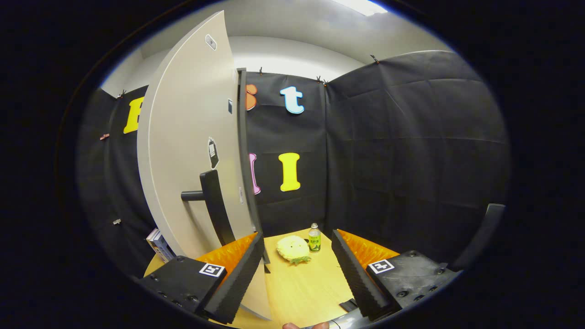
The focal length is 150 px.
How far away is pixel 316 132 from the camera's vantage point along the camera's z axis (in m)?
1.02

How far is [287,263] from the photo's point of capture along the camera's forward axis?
1.889 ft

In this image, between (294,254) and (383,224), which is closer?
(294,254)

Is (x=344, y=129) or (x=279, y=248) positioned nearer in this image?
(x=279, y=248)

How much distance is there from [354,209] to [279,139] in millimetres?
732

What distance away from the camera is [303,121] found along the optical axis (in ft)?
3.19

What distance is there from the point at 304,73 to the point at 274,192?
3.483ft

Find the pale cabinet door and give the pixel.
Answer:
(192, 151)

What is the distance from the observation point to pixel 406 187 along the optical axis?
0.62 m

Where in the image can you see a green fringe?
(299, 260)

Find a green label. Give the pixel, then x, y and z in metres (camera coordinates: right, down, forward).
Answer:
(314, 238), at (0.086, 0.369, 0.635)

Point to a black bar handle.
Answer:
(215,205)

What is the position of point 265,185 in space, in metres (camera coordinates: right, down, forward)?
(-0.191, 0.106, 0.919)

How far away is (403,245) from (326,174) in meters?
0.80

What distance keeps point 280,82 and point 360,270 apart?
112.0 cm

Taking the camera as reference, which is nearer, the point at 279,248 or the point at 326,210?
the point at 279,248

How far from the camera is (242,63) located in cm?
76.0

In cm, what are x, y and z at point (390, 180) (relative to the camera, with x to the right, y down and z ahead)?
(51.5, 6.4, 70.0)

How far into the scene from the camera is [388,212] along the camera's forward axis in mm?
718

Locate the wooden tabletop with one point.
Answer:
(311, 288)

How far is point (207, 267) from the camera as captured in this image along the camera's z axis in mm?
60

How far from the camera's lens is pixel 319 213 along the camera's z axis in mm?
1131
